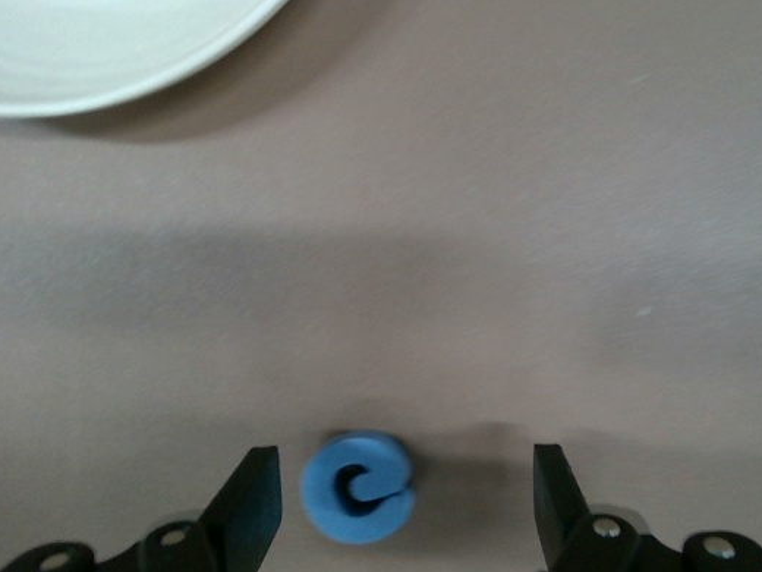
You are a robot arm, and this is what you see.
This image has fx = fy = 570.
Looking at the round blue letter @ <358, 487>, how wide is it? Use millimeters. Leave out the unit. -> 33
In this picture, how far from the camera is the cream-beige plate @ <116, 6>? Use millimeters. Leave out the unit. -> 176
